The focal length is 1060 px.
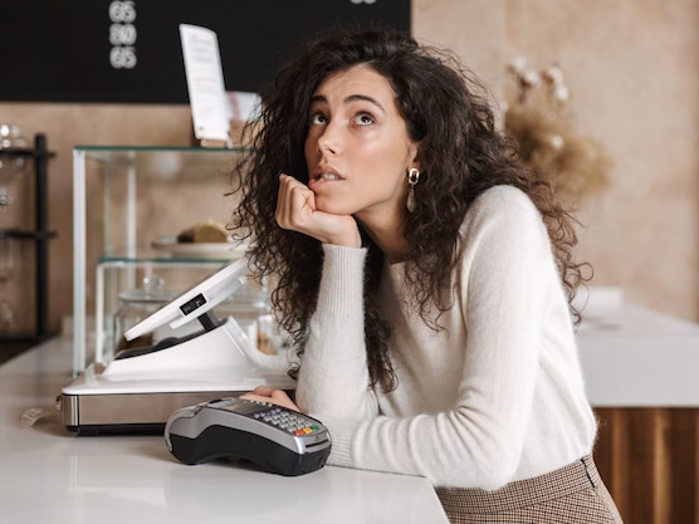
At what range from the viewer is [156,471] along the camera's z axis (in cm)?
122

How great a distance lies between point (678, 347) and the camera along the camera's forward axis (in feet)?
8.24

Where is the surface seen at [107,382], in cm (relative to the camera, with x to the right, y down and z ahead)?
(-33, 16, 145)

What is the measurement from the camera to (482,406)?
117 centimetres

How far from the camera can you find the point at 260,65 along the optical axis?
2709 mm

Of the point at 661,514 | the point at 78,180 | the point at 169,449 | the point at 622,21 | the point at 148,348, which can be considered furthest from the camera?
the point at 622,21

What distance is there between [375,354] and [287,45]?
4.92 ft

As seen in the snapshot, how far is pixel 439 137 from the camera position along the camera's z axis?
1331 mm

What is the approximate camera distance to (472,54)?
2.68m

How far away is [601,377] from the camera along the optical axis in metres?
2.53

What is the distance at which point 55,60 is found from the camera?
8.78ft

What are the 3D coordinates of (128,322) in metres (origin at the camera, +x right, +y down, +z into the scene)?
(-0.41, 0.11, 1.98)

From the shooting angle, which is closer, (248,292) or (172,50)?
(248,292)

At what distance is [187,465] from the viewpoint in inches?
48.7

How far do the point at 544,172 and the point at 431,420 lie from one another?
2.71 metres

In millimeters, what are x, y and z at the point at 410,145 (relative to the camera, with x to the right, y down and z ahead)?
(77, -148, 1350)

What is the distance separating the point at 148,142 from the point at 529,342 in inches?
67.1

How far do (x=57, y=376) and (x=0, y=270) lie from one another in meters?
0.76

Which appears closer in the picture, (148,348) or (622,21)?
(148,348)

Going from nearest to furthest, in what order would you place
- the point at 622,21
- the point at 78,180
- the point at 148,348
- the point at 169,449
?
the point at 169,449
the point at 148,348
the point at 78,180
the point at 622,21

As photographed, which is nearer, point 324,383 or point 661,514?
point 324,383

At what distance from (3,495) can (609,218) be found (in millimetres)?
3299

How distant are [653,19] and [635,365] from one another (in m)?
1.99
